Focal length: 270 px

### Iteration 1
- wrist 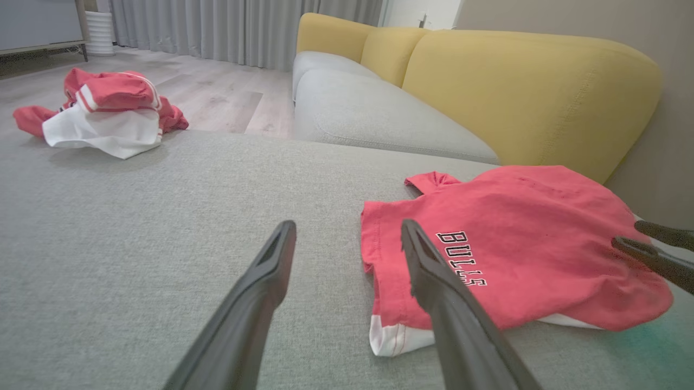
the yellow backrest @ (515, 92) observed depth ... 0.78 meters.
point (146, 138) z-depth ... 0.30 meters.
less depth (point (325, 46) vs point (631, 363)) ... Point (631, 363).

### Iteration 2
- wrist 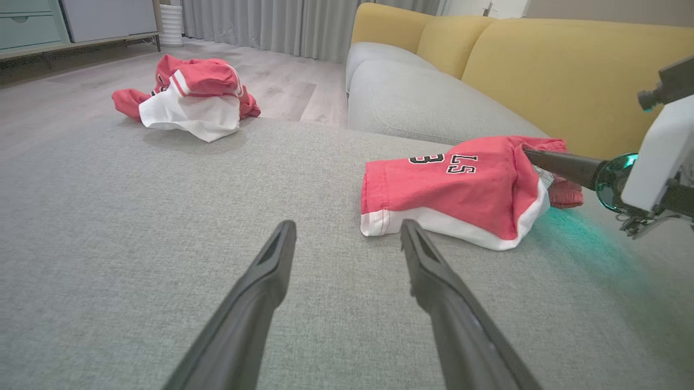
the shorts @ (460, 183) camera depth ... 0.22 meters.
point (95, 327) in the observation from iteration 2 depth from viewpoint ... 0.14 meters.

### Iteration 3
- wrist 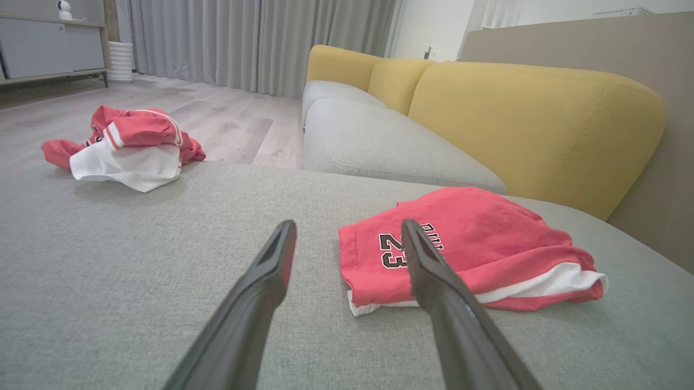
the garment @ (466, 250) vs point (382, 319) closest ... Point (382, 319).
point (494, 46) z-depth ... 1.41 meters.
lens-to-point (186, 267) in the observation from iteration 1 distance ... 0.19 meters.
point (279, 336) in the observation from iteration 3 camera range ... 0.18 meters.
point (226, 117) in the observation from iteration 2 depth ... 0.32 meters.
